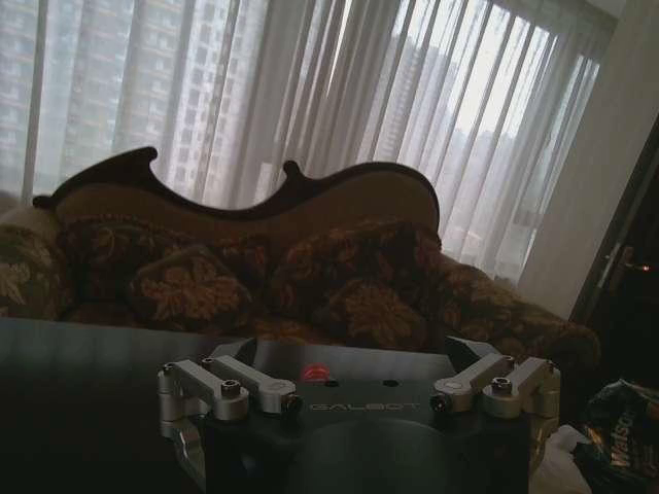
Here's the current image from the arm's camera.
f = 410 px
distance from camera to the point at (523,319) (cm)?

135.6 centimetres

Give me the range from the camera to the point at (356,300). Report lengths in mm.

1499 millimetres

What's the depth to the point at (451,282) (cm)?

169.7 centimetres

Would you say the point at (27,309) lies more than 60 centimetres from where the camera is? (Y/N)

Y

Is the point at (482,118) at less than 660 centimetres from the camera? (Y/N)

Y

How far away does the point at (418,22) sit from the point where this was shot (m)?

2.355 metres

